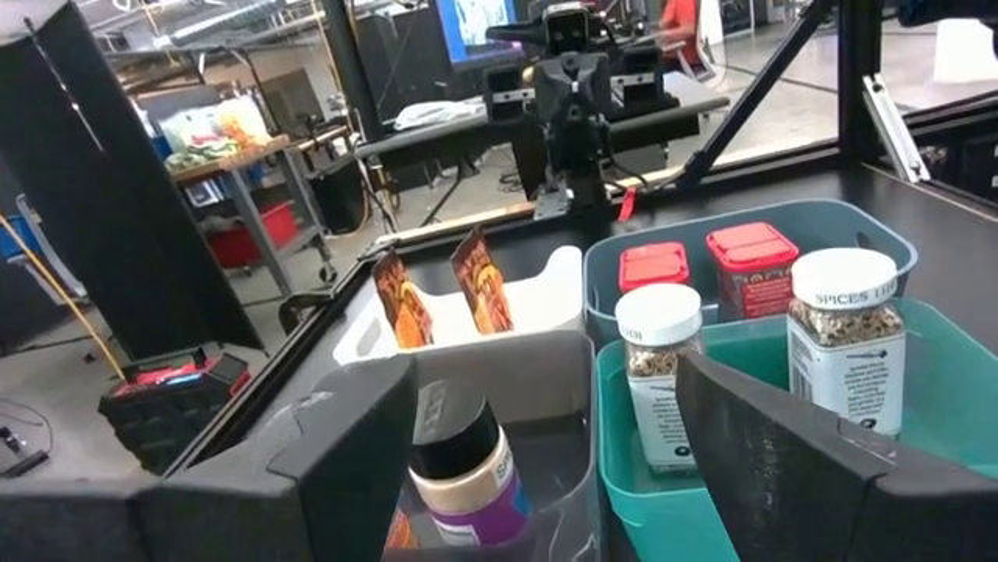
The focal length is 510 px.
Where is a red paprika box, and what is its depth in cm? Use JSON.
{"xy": [652, 264], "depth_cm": 37.0}
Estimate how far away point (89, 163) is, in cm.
250.7
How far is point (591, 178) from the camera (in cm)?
72.1
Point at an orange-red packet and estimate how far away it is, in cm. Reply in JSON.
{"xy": [479, 275], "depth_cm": 40.8}
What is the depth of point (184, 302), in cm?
276.1
